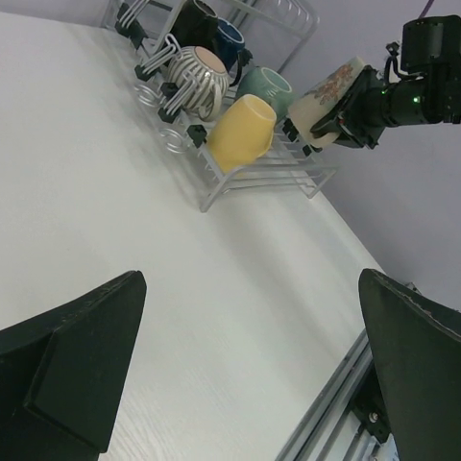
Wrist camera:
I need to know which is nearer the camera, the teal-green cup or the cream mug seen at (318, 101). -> The cream mug
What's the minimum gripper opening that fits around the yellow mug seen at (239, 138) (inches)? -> 4.3 inches
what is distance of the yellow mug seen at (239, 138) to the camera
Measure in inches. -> 21.0 inches
